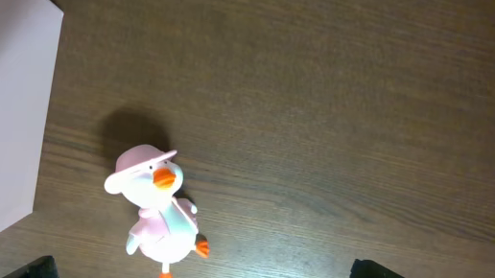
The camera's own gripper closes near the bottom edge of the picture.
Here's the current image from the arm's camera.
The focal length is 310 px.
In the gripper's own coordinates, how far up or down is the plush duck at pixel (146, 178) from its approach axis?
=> 44 mm down.
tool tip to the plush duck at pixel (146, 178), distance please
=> 160 mm.
